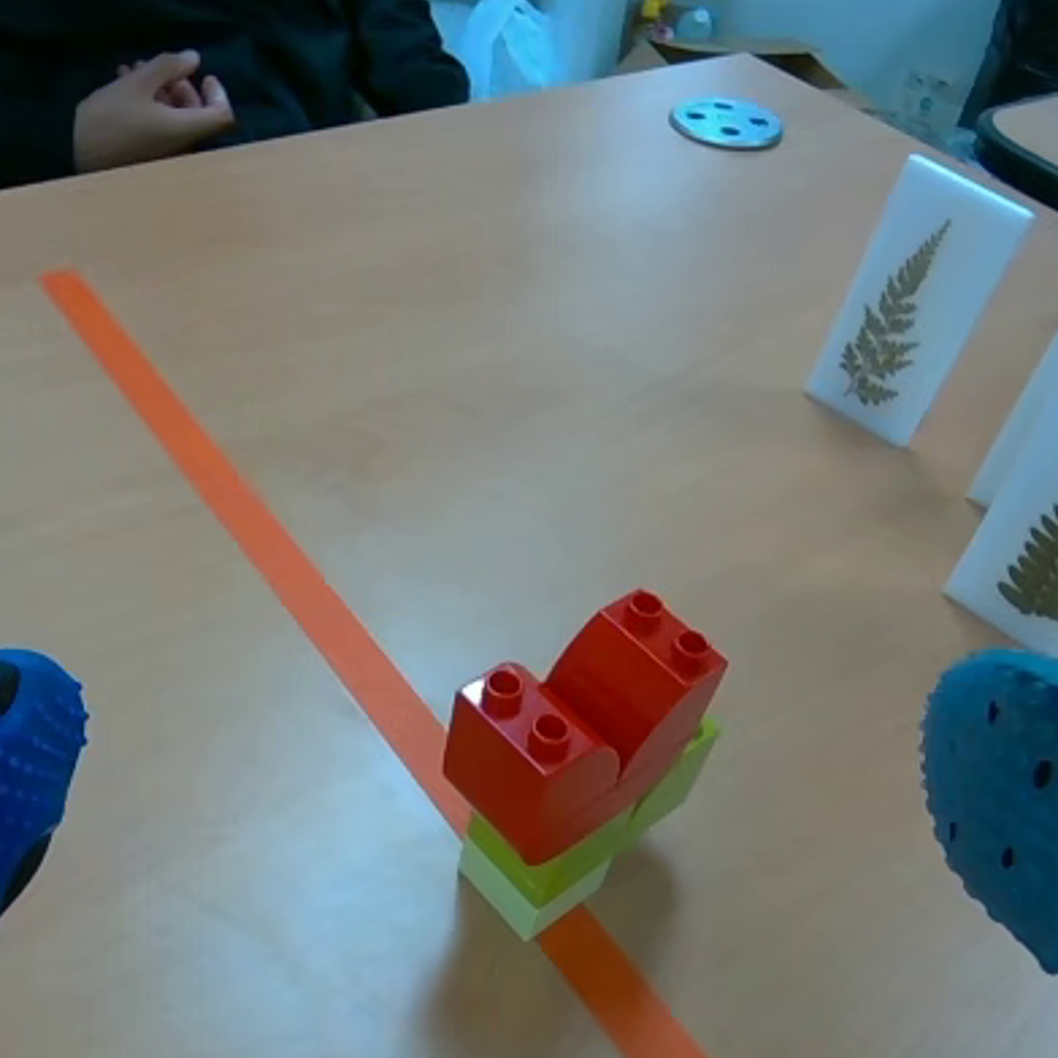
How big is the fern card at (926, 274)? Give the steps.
Real span ≈ 11.0 cm
Endpoints: (852, 419), (973, 186)
Span in pixels = √((973 − 852)² + (419 − 186)²) = 263 px
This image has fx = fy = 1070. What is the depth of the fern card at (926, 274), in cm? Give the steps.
Distance from the camera = focal length × real span ÷ span in pixels = 1070 × 11.0 ÷ 263 = 44.8 cm
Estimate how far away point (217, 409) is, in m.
0.464
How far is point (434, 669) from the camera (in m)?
0.377
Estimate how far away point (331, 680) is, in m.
0.370
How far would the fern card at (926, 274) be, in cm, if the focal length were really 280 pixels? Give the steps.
Distance from the camera = focal length × real span ÷ span in pixels = 280 × 11.0 ÷ 263 = 11.7 cm
